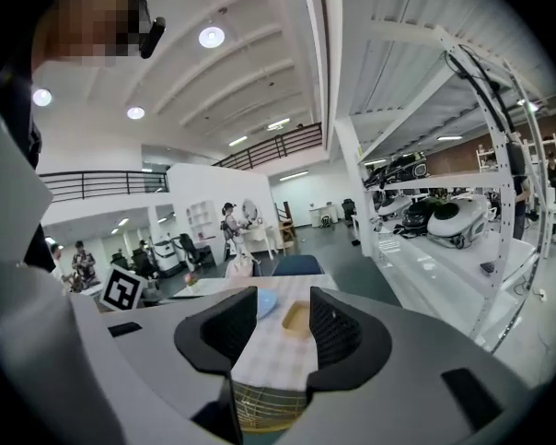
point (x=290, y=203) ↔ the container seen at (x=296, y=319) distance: 5.22 metres
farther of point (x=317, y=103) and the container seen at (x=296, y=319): point (x=317, y=103)
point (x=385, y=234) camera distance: 1.87 metres
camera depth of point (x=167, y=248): 3.45 metres
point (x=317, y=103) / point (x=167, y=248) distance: 7.44 metres
